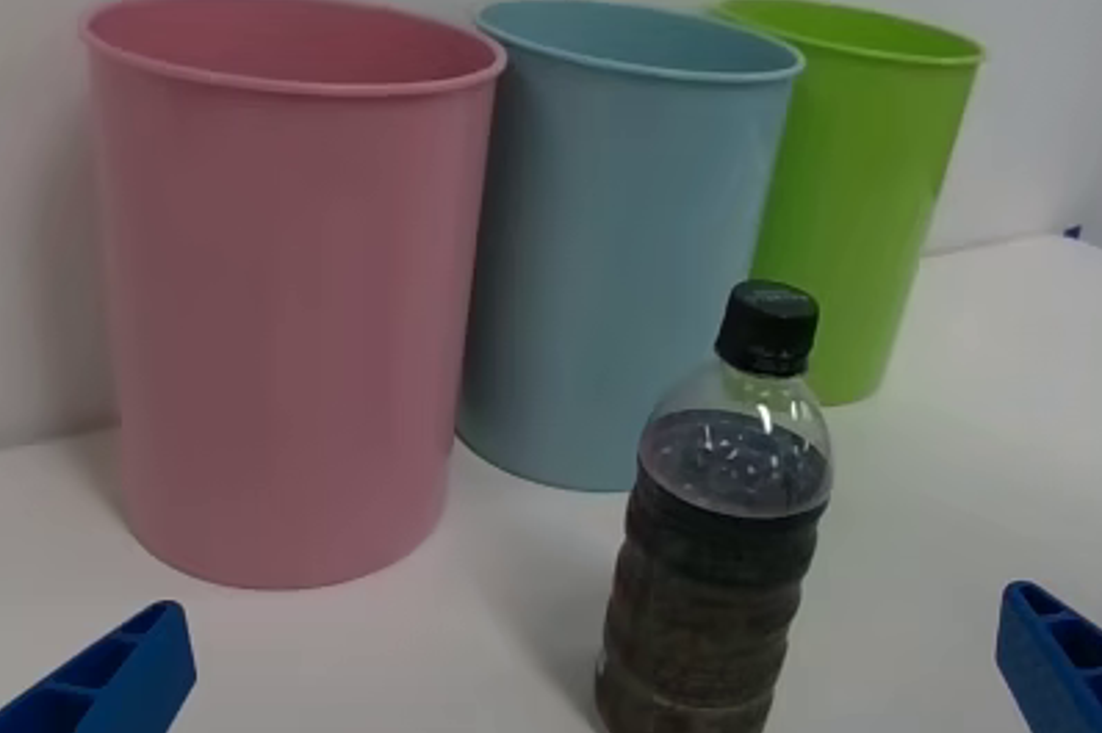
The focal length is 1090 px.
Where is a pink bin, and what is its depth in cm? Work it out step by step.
Position in the image: (294, 269)
Edge pixels: (106, 291), (469, 291)
Apparent size = 469 - 106 = 363 px
Physical size ~ 14.3 cm
Depth = focal length * physical size / apparent size = 1090 * 14.3 / 363 = 42.9 cm
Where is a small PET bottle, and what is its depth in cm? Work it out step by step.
Position in the image: (712, 529)
Edge pixels: (625, 508), (815, 546)
Apparent size = sqrt((815 - 625)**2 + (546 - 508)**2) = 194 px
Physical size ~ 6.7 cm
Depth = focal length * physical size / apparent size = 1090 * 6.7 / 194 = 37.6 cm
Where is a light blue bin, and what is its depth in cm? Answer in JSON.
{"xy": [629, 230], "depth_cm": 49.2}
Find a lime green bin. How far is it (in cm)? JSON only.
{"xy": [862, 172], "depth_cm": 60.2}
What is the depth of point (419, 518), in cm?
49.0
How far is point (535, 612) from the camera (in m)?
0.47
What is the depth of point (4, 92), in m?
0.47
